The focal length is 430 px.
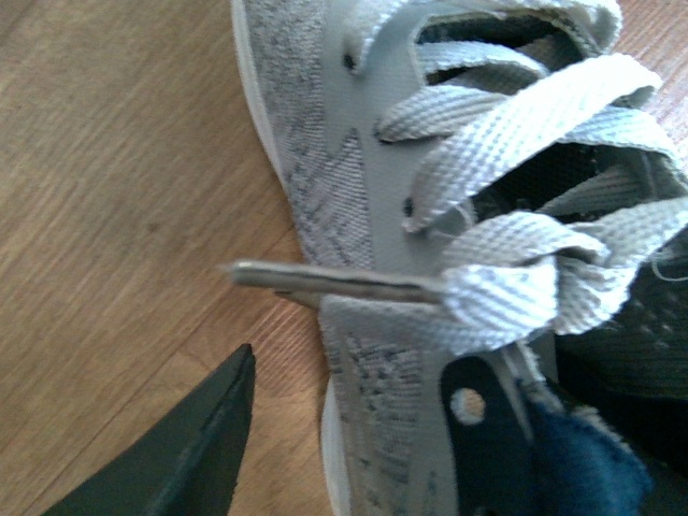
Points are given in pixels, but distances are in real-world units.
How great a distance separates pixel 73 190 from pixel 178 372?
0.068 meters

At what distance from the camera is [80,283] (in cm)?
13.9

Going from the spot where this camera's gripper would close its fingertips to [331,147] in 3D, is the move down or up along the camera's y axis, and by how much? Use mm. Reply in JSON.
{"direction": "up", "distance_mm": 43}

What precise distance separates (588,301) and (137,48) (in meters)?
0.143

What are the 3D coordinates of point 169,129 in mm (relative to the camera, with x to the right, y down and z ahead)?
(-56, -43, 136)

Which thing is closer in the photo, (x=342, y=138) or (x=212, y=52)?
(x=342, y=138)

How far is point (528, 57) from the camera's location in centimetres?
7.3

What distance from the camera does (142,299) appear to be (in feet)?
0.466

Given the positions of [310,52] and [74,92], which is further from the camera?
[74,92]

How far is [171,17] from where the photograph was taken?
132 millimetres

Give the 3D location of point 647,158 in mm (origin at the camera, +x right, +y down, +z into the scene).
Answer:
(49, -17, 69)

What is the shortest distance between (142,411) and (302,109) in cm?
12.1

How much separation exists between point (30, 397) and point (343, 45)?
15.1cm

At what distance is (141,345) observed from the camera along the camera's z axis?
5.67 inches

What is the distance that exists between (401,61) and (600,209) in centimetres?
4.3

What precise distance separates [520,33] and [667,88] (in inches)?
4.72

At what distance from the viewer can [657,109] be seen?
0.506 feet

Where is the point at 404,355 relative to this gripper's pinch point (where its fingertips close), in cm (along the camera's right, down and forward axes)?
(0.1, -0.9, -3.6)

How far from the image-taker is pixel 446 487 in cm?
6.2

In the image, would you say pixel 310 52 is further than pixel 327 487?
No

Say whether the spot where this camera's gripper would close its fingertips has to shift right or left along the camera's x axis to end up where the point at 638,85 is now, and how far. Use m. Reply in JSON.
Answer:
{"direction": "right", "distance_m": 0.036}

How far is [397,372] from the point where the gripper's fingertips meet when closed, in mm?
34

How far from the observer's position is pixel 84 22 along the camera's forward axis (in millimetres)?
130

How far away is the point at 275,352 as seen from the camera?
0.489 feet

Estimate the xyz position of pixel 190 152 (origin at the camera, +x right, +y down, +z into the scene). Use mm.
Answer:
(-50, -36, 138)
